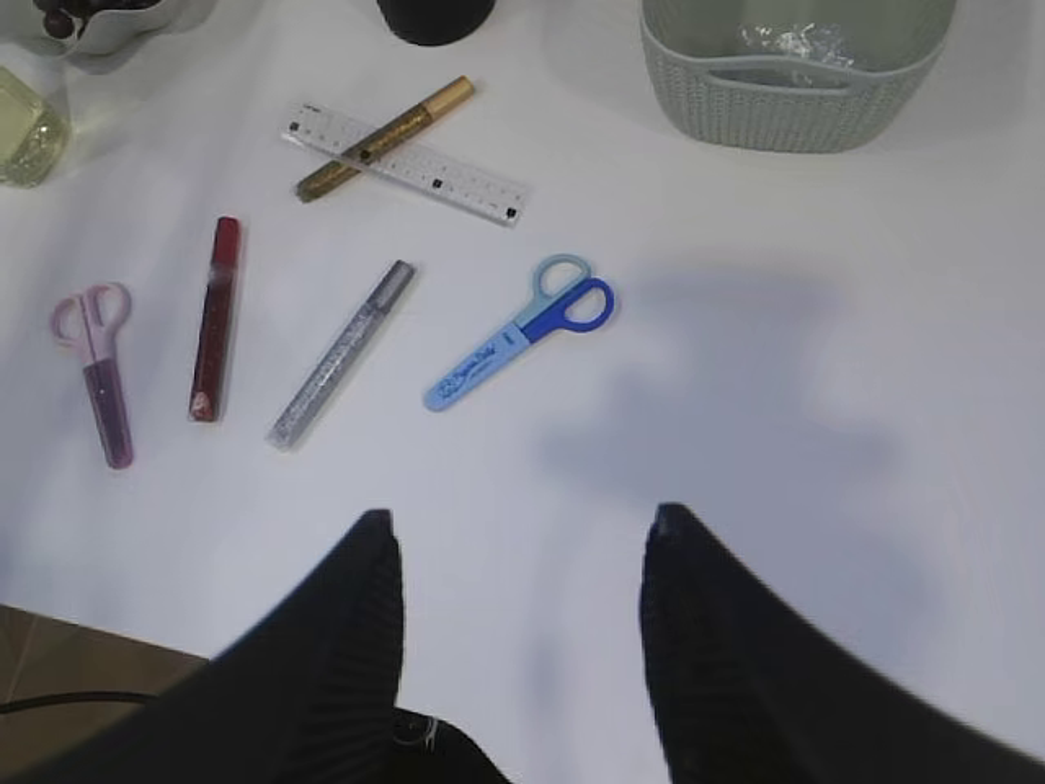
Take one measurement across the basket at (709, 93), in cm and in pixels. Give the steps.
Real size ≈ 13.1 cm
Edge pixels: (650, 76), (924, 76)
Apparent size = 924 - 650 = 274 px
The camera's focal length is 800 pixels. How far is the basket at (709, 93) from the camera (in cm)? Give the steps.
Distance from the camera = focal length * real size / apparent size = 800 * 13.1 / 274 = 38.2 cm
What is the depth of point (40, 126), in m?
0.533
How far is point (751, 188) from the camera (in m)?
0.462
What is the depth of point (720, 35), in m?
0.500
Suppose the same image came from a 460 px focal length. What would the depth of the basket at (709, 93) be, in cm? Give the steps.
Distance from the camera = focal length * real size / apparent size = 460 * 13.1 / 274 = 22.0 cm
